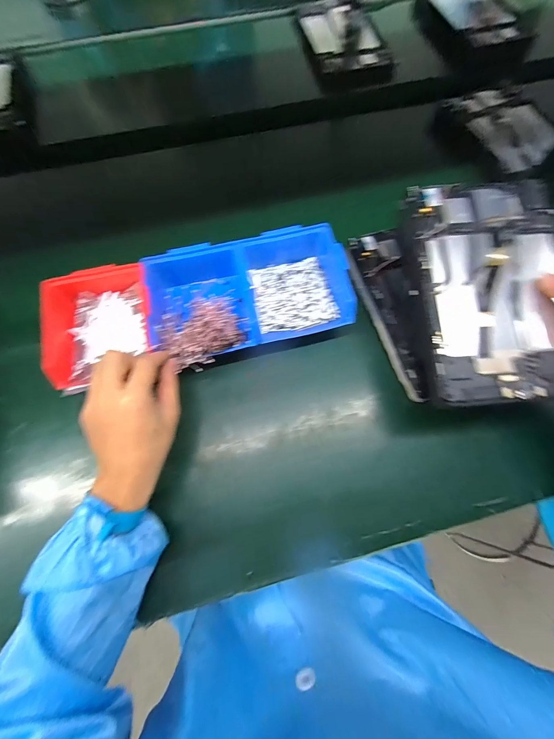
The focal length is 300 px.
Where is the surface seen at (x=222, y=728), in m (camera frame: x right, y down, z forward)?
(-0.047, 0.309, 0.259)

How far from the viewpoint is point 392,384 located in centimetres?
39.6

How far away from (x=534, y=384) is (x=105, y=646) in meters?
0.47

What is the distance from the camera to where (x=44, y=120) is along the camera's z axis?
2.101ft

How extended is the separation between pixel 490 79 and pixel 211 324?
81.2cm

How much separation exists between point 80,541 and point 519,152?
81.4 cm

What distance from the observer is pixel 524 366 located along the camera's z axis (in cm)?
29.5

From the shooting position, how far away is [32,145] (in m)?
0.56

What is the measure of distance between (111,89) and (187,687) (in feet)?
3.78

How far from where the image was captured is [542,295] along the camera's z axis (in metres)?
0.31

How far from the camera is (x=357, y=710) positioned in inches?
10.61

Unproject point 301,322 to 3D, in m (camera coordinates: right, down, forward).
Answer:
(0.034, -0.065, 0.410)

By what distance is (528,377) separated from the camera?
0.29 metres

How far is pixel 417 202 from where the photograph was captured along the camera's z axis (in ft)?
1.12

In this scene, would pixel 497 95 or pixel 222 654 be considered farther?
pixel 497 95

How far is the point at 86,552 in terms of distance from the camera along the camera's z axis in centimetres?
26.2

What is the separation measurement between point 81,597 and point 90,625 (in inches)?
1.14

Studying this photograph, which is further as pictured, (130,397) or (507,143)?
(507,143)

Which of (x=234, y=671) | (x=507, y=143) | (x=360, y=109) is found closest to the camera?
(x=234, y=671)

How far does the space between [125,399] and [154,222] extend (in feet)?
2.25

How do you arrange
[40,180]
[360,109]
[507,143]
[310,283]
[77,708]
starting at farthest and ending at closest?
[360,109]
[40,180]
[507,143]
[310,283]
[77,708]

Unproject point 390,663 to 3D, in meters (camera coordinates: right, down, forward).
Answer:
(0.114, 0.295, 0.302)

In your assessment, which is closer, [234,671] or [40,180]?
[234,671]
